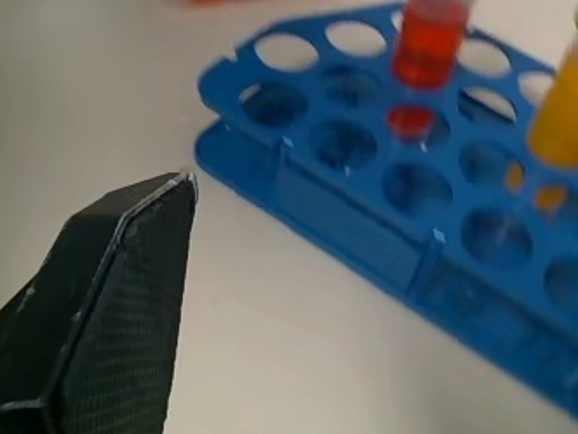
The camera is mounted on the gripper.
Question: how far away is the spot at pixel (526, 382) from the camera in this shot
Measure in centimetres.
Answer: 25.8 cm

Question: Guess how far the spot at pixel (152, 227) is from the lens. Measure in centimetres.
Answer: 8.4 cm

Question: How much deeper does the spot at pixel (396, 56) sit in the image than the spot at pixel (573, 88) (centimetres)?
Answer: 5.1 cm

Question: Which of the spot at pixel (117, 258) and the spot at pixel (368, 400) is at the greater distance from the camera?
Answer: the spot at pixel (368, 400)

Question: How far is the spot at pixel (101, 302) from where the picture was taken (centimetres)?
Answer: 6.9 cm

